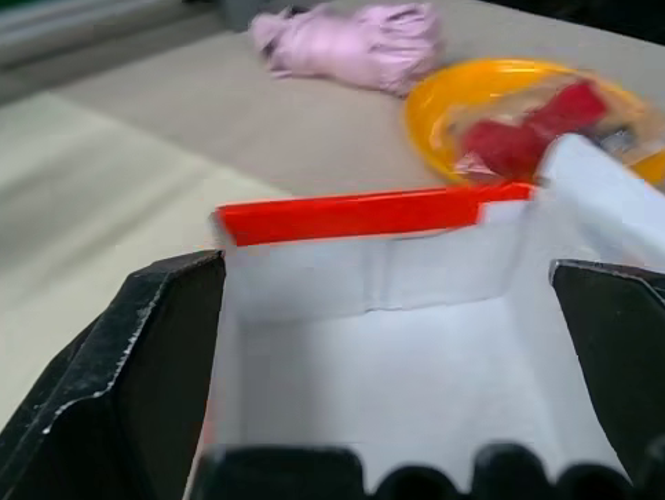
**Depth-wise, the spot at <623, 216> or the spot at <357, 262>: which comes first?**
the spot at <623, 216>

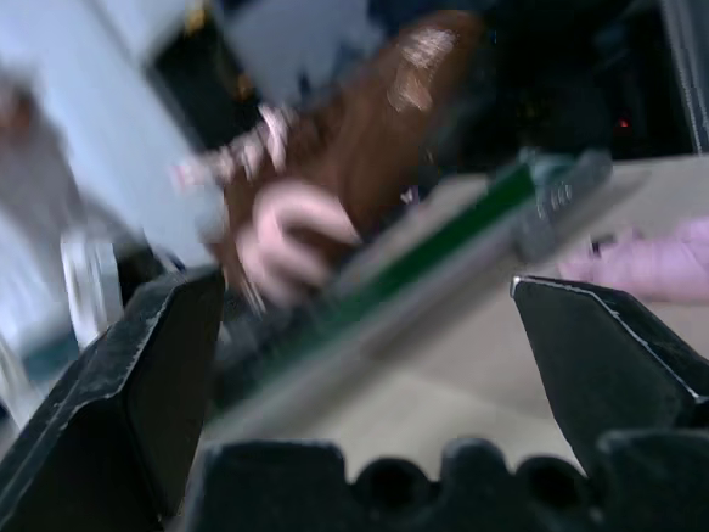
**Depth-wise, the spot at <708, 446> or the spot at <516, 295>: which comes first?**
the spot at <708, 446>

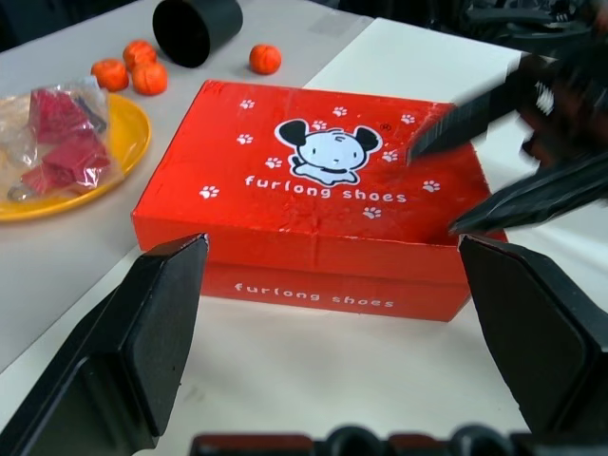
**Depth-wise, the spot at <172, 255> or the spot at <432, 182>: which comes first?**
the spot at <172, 255>

